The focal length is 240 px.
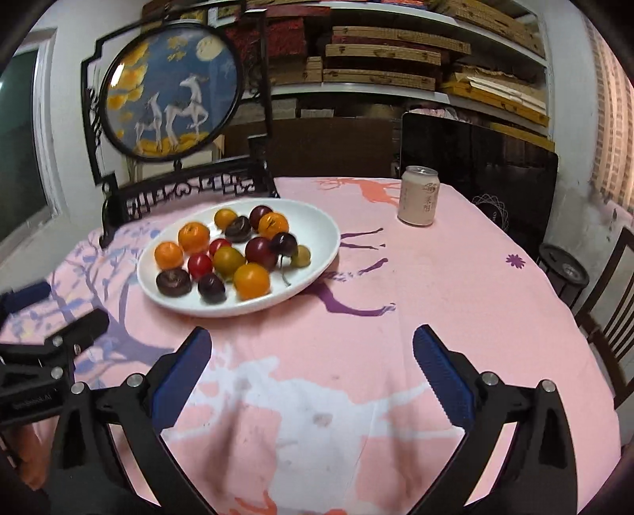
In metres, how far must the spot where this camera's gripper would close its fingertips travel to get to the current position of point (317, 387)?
0.07

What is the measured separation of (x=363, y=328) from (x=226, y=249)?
0.528 ft

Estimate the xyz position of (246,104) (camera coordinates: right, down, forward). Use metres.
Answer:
(-0.340, -0.786, 1.027)

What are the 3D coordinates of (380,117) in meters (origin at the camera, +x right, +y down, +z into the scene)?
(0.317, -0.675, 0.992)

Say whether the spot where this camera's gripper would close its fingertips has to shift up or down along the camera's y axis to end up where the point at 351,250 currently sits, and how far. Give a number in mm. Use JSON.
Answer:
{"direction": "up", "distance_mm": 48}

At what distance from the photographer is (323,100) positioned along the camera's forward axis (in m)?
1.02

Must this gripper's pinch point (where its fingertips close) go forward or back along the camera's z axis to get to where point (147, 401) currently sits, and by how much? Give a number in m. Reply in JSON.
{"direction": "back", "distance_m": 0.079}

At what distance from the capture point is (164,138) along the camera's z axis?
369mm

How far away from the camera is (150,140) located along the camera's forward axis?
1.171ft

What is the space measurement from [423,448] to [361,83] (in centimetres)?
121.5

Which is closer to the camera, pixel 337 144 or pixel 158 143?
pixel 158 143

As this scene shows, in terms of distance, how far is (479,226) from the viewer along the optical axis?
0.36 meters

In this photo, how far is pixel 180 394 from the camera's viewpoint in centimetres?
6.9

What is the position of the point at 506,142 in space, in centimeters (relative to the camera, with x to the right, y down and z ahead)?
(99.0, -60.0, 84.6)

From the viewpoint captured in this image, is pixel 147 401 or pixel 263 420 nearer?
pixel 147 401

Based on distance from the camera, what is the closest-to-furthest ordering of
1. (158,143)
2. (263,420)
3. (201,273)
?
(263,420), (201,273), (158,143)

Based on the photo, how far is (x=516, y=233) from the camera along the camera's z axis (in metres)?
0.99

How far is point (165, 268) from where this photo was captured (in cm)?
26.4

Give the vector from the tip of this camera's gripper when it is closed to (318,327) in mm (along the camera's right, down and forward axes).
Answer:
(3, 26, 86)

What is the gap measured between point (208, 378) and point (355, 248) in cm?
23.4

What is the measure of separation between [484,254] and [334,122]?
951 mm

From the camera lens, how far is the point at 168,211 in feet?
1.50

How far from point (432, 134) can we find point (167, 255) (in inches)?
42.34

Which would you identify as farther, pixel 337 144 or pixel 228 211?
pixel 337 144

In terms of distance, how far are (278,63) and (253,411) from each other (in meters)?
1.25

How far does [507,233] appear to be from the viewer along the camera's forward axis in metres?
1.00

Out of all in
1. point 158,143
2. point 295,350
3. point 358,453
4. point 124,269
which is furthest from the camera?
point 158,143
